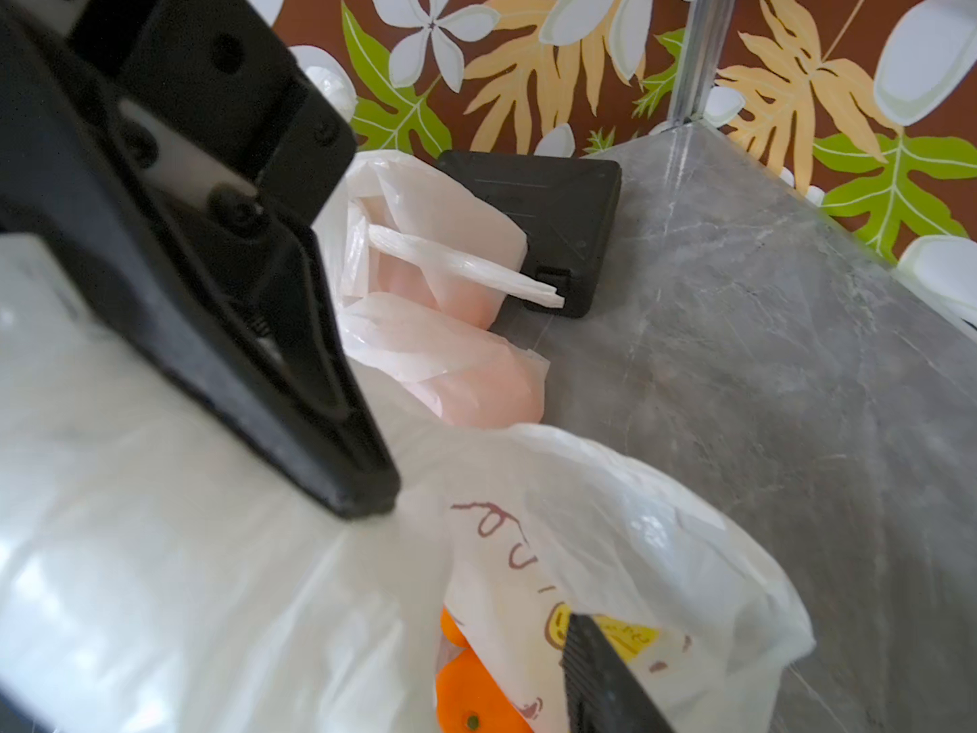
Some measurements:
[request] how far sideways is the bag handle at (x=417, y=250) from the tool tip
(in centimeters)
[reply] left: 3.7 cm
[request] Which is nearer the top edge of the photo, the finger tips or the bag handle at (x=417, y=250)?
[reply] the bag handle at (x=417, y=250)
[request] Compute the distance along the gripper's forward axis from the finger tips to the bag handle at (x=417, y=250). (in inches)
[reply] 11.4 in
